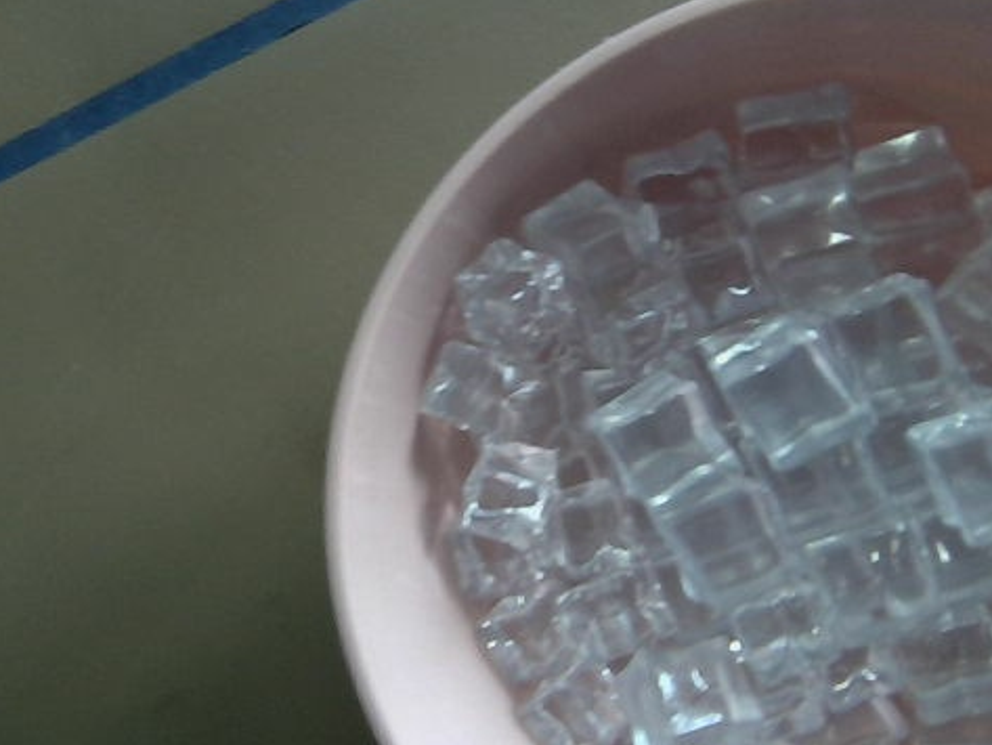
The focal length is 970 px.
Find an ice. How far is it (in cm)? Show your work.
Location: (781, 376)
Endpoints: (756, 330), (823, 449)
Apparent size = √((823 - 756)² + (449 - 330)²) = 137 px
Real size ≈ 3.0 cm
Distance = focal length · real size / apparent size = 970 · 3.0 / 137 = 21.2 cm
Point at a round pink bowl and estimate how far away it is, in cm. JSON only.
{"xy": [953, 45], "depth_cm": 18.5}
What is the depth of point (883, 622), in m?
0.214
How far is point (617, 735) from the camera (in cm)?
22.8
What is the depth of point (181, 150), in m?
0.289
